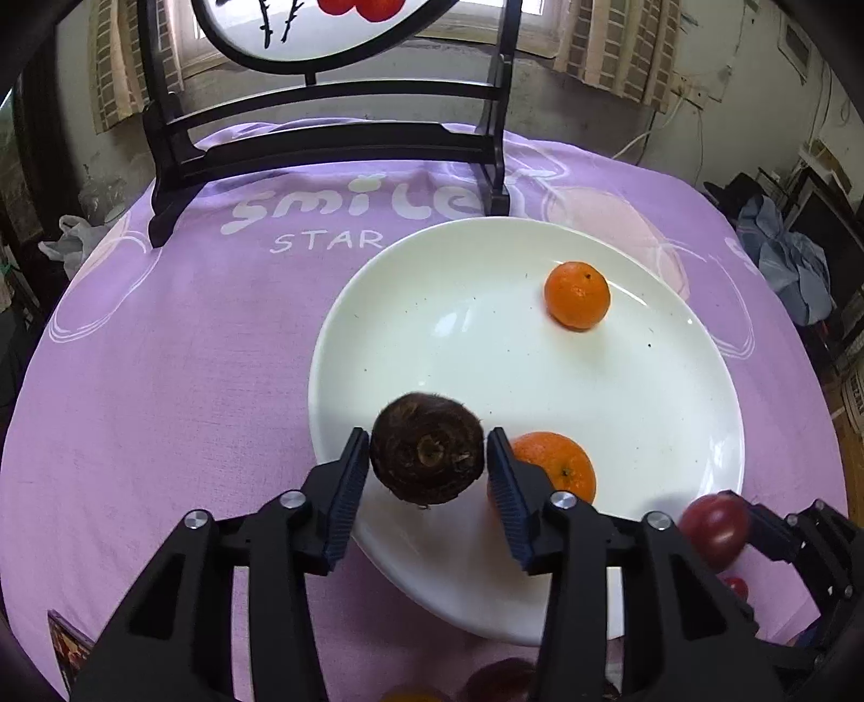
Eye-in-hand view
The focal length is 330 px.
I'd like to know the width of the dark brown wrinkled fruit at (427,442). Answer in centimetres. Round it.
Best guess: 4 centimetres.
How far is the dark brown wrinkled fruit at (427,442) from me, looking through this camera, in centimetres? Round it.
11 centimetres.
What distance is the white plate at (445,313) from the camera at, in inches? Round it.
8 inches or so.
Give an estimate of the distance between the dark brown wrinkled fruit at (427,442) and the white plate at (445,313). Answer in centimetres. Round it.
11 centimetres
